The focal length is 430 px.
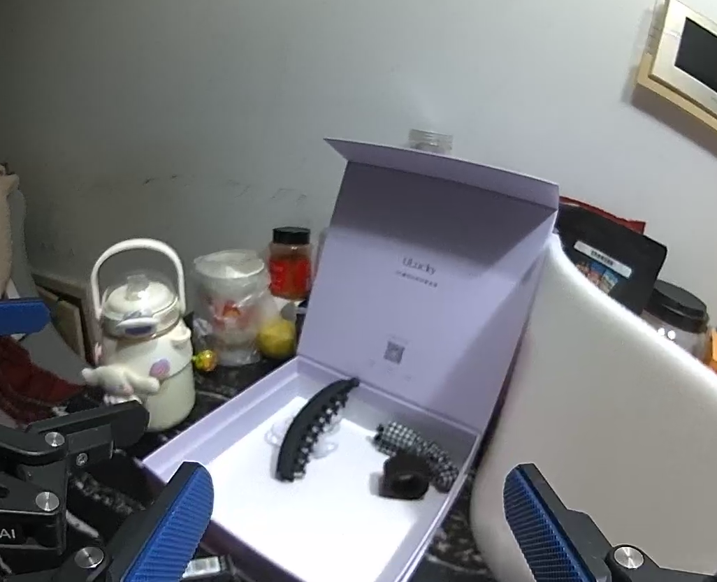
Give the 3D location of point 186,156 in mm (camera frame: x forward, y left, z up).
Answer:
(719, 311, 253)

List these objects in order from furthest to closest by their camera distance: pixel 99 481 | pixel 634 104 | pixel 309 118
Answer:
pixel 309 118 > pixel 634 104 > pixel 99 481

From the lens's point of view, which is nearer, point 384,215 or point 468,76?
point 384,215

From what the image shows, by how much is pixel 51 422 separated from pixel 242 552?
0.692 feet

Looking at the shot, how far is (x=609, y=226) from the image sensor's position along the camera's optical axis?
1.215 ft

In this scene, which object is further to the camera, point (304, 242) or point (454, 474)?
point (304, 242)

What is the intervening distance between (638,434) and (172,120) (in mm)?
817

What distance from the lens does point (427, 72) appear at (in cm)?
54.6

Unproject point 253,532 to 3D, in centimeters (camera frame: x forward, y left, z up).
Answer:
(31.7, 9.1, -20.3)

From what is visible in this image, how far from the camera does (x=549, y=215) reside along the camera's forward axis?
1.184ft

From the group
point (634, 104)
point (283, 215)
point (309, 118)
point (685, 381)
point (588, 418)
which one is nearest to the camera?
point (685, 381)

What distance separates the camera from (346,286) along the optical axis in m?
0.453

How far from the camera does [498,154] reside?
21.62 inches

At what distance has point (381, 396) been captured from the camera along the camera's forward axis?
0.437m

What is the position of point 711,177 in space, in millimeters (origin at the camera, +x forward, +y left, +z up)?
(440, -490, 180)

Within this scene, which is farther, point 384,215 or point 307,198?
point 307,198

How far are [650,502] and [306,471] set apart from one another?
1.012ft

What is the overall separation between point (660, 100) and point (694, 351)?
338 millimetres

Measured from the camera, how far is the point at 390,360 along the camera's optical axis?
43.1 cm

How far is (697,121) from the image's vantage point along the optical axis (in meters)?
0.426

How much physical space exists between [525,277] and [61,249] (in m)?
1.089

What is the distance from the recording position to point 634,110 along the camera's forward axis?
18.10 inches

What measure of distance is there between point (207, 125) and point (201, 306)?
35.8 cm
